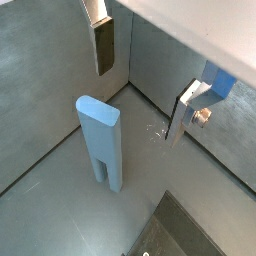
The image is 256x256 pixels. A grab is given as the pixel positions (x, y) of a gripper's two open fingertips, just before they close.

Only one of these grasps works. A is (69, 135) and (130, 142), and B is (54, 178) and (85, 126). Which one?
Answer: A

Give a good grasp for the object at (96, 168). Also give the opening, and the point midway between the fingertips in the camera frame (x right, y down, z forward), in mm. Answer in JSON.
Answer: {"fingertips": [[76, 145], [127, 119]], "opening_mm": 69, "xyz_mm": [-28, 3, 198]}

